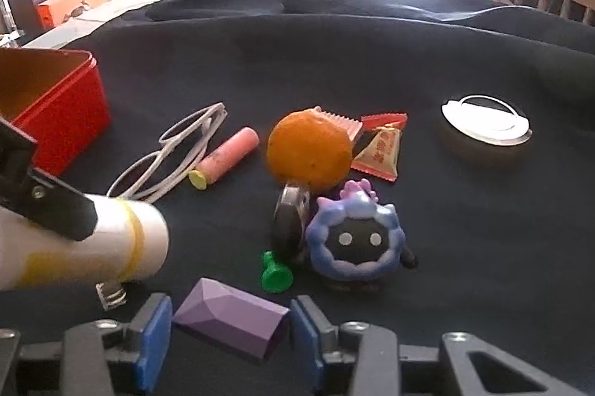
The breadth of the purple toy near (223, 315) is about 18 mm.
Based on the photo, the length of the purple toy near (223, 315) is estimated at 32 mm.
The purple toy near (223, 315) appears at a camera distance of 139 mm.
